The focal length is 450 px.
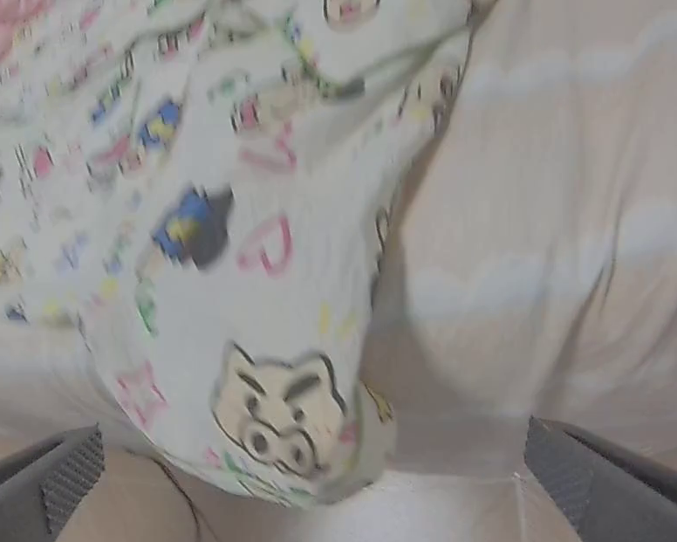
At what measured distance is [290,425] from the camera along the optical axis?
0.13 meters

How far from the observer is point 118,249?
191mm

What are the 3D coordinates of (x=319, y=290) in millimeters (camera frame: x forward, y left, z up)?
(138, 6, -6)

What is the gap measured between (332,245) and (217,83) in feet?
0.38

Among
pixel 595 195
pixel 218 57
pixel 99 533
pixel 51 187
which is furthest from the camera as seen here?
pixel 99 533

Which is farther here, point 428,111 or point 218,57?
point 218,57

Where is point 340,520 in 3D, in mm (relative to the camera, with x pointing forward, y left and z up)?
(518, -6, -301)

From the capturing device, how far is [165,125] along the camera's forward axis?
22.5 cm

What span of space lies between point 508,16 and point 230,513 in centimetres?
62.9

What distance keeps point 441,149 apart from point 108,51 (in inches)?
11.99

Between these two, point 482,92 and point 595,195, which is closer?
point 595,195

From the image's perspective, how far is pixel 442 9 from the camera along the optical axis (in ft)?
0.51

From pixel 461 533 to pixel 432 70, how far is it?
48.9cm

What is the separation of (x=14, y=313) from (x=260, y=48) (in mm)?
197

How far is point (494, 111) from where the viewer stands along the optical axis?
0.15 metres

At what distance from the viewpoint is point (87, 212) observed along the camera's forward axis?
0.712 ft

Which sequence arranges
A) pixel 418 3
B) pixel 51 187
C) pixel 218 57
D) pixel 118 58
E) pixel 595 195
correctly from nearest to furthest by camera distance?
1. pixel 595 195
2. pixel 418 3
3. pixel 218 57
4. pixel 51 187
5. pixel 118 58

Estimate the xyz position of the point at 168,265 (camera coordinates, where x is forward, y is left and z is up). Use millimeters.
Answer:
(170, 66, 1)

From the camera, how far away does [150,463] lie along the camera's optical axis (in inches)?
25.49

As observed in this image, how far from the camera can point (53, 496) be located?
0.236ft

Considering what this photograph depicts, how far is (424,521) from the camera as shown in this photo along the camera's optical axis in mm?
486

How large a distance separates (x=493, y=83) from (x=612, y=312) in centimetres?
9.3

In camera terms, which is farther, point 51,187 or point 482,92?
point 51,187
